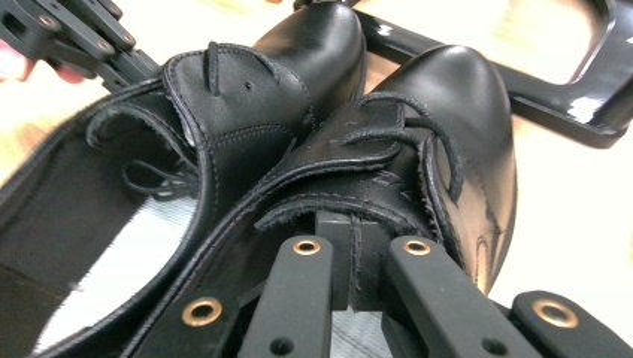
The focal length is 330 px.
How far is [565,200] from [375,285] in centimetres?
16.3

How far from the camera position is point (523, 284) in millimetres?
161

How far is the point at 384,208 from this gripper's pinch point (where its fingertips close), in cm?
3.0

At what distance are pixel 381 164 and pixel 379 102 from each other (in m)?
0.059

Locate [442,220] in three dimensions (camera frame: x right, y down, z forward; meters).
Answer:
(0.032, 0.010, 0.082)

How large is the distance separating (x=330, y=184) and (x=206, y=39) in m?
0.268

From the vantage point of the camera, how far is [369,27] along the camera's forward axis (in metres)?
0.269

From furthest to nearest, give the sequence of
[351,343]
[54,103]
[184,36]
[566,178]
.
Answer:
[184,36] → [54,103] → [566,178] → [351,343]

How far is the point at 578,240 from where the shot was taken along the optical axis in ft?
0.558

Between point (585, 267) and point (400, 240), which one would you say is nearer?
point (400, 240)

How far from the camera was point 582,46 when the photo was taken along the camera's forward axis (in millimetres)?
249

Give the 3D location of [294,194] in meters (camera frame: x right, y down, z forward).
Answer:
(-0.006, 0.005, 0.094)

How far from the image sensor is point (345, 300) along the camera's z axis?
0.083m

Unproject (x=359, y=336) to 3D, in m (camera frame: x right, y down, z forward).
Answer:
(0.021, 0.076, 0.155)

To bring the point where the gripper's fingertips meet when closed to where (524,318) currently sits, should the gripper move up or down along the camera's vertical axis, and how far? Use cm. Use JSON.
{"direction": "down", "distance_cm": 1.7}

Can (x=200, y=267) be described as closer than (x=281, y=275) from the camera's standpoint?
No

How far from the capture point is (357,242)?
0.271ft

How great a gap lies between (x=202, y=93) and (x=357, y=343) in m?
0.131

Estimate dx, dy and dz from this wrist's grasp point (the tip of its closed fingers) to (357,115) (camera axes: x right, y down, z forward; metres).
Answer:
(0.009, -0.034, 0.027)

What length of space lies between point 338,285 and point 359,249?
1.1cm

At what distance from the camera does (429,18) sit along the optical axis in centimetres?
28.7

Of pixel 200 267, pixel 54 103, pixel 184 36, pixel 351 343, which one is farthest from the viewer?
pixel 184 36

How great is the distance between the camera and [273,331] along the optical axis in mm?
50

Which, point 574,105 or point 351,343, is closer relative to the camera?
point 351,343

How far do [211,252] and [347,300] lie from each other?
3.9 centimetres

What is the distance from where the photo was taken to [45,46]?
5.44 inches

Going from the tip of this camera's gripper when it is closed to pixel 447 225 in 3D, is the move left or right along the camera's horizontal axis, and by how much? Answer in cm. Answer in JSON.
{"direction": "right", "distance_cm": 2.4}
